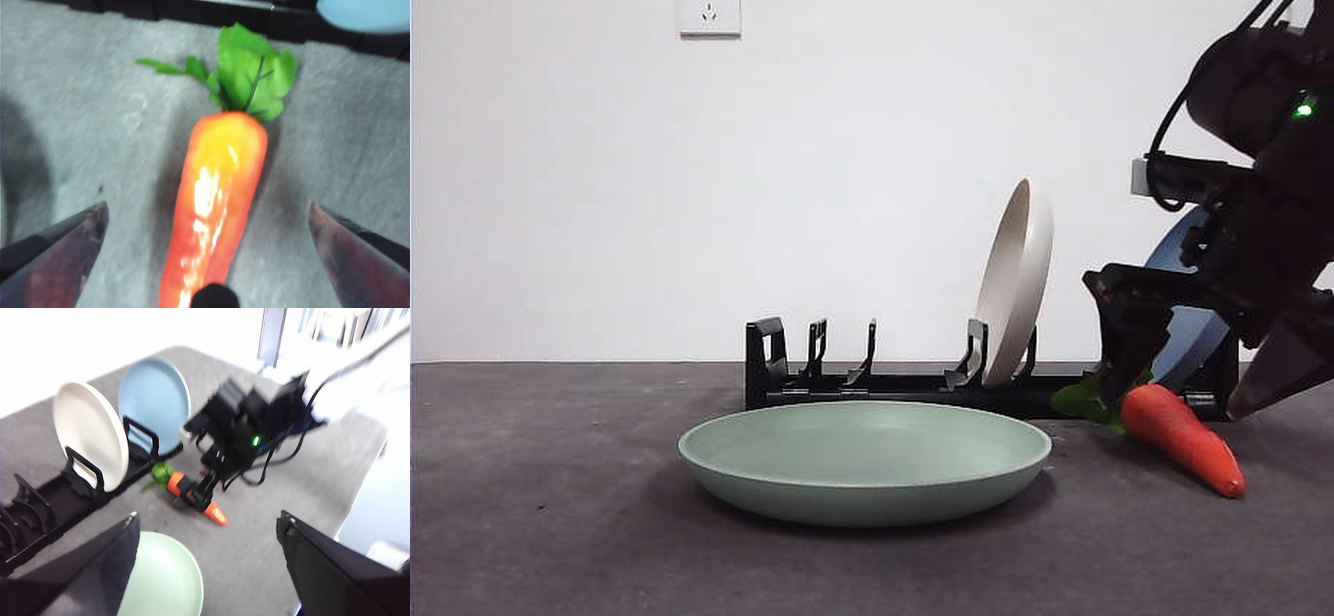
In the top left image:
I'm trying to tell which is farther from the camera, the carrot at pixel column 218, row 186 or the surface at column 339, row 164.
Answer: The surface at column 339, row 164.
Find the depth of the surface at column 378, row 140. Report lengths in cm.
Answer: 16.2 cm.
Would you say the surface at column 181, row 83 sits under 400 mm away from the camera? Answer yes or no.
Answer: Yes.
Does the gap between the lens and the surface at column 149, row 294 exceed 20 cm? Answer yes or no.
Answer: No.
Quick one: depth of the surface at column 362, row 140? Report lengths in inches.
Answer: 6.4 in.
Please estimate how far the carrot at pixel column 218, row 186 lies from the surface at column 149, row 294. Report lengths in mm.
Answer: 76 mm.
